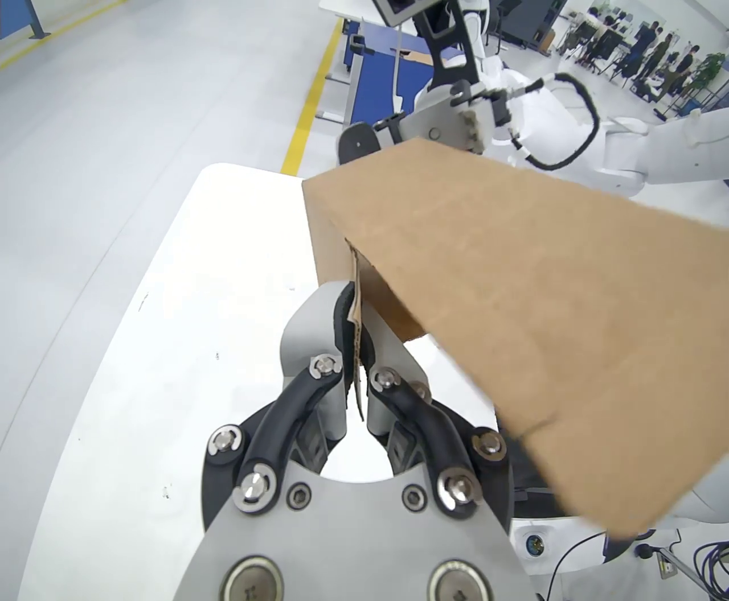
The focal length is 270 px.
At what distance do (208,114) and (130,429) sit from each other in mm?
2171

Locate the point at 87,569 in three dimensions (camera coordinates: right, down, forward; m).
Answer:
(-0.289, 0.283, 0.248)

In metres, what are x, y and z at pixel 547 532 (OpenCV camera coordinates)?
(0.461, 0.538, 0.602)

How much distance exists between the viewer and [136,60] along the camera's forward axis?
1.921m

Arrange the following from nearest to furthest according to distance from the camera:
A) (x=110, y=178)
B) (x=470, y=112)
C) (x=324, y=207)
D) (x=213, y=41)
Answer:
(x=324, y=207)
(x=470, y=112)
(x=110, y=178)
(x=213, y=41)

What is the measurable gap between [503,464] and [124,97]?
2.697 m

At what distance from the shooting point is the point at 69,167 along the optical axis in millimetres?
1334

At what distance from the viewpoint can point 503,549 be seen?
0.050 m

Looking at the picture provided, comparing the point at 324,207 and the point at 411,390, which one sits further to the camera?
the point at 324,207

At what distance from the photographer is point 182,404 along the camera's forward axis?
0.351 metres

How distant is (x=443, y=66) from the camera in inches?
8.75

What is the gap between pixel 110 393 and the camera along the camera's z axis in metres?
0.334

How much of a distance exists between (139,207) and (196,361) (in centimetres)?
140.2

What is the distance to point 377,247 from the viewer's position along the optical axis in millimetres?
103

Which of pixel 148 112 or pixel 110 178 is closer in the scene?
pixel 110 178

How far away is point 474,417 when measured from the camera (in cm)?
43.5

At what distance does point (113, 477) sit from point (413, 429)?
1.337ft
